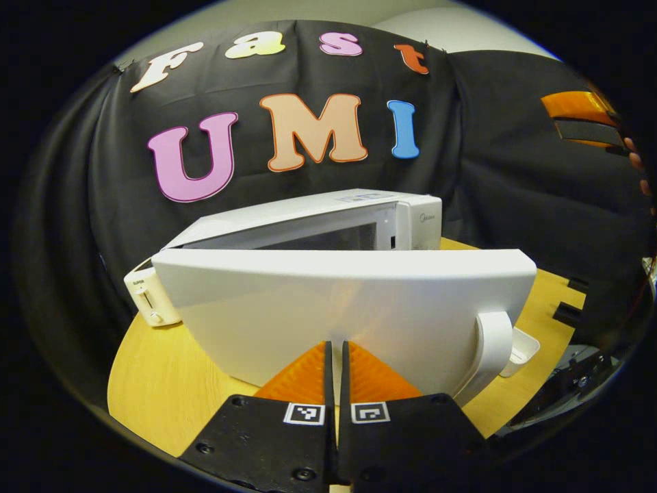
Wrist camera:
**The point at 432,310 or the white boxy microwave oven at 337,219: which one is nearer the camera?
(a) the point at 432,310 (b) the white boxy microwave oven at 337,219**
(a)

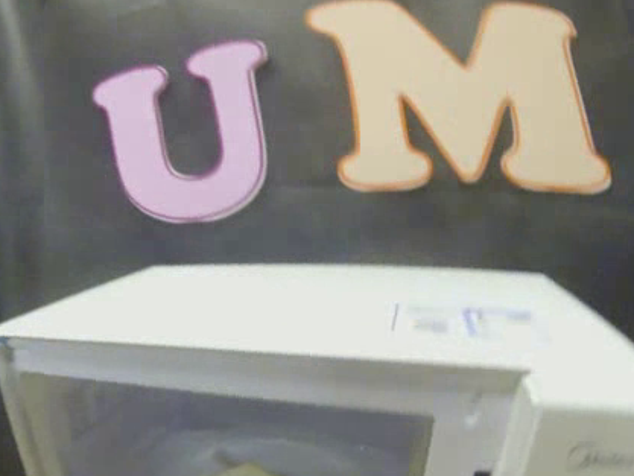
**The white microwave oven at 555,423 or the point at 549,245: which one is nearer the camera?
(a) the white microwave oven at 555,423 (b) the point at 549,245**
(a)

